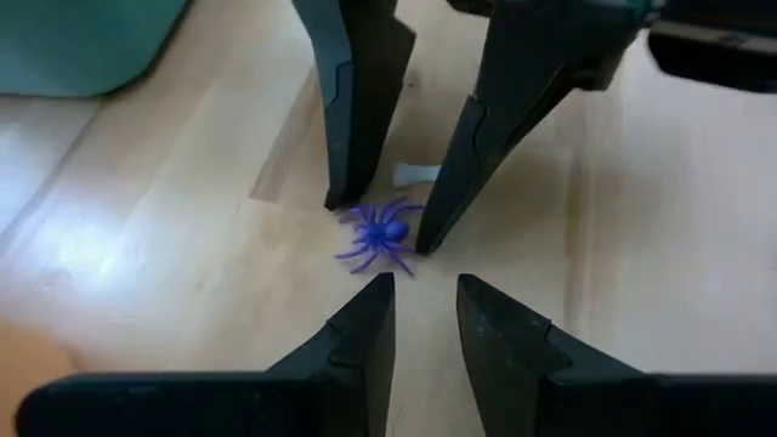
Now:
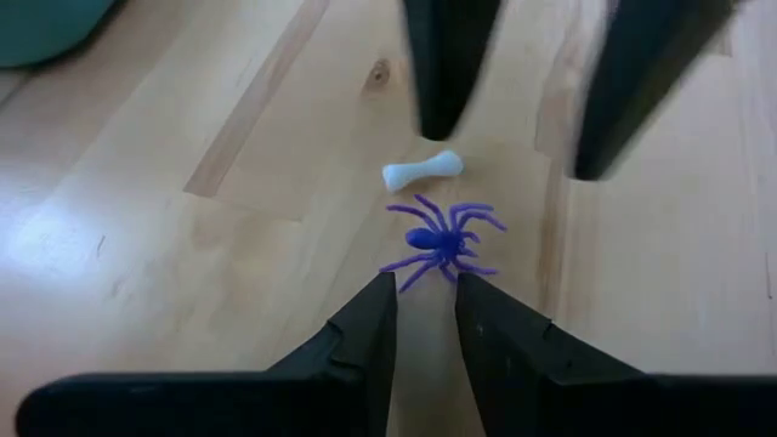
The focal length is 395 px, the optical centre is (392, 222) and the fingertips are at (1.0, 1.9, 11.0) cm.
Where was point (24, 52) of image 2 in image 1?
[100, 81]
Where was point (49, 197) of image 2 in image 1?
[135, 210]
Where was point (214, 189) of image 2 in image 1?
[275, 194]
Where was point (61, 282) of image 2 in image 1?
[156, 280]
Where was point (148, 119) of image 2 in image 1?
[211, 137]
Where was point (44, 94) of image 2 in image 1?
[118, 119]
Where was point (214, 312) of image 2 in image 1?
[286, 300]
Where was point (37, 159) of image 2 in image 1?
[120, 178]
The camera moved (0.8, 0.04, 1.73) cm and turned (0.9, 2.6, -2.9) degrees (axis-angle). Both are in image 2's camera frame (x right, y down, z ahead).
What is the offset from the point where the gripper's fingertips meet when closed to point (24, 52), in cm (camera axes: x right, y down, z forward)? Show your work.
In image 1: (100, 81)
Lens distortion: small
With the camera's turn undone = (100, 81) rotated by (-0.9, -2.6, 2.9) degrees = (81, 68)
Parallax in x = 81 − 24 = 57 px
Pixels from centre = 81 − 392 = -311 px
Depth = (focal length × move right − pixels from centre × move ahead) / parallax = (395 × 0.8 − (-311) × 1.73) / 57 = (316 − (-538.03)) / 57 = 854.03 / 57 = 15.0 cm
Right of the camera = (x − centre x) × depth / focal length = (24 − 392) × 15.0 / 395 = -14.0 cm
Down from the camera = (y − centre y) × depth / focal length = (52 − 222) × 15.0 / 395 = -6.5 cm
From the fingertips = (right, down, depth) − fingertips = (-14.0, -6.5, 15.0) − (1.0, 1.9, 11.0) = (-15.0, -8.4, 4.0) cm
Between the fingers? no
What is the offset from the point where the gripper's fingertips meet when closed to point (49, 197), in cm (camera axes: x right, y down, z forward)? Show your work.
In image 1: (135, 210)
Lens distortion: small
With the camera's turn undone = (135, 210) rotated by (-0.9, -2.6, 2.9) degrees = (110, 202)
Parallax in x = 110 − 49 = 61 px
Pixels from centre = 110 − 392 = -282 px
Depth = (focal length × move right − pixels from centre × move ahead) / parallax = (395 × 0.8 − (-282) × 1.73) / 61 = (316 − (-487.86)) / 61 = 803.86 / 61 = 13.2 cm
Right of the camera = (x − centre x) × depth / focal length = (49 − 392) × 13.2 / 395 = -11.5 cm
Down from the camera = (y − centre y) × depth / focal length = (197 − 222) × 13.2 / 395 = -0.8 cm
From the fingertips = (right, down, depth) − fingertips = (-11.5, -0.8, 13.2) − (1.0, 1.9, 11.0) = (-12.5, -2.7, 2.2) cm
Between the fingers? no
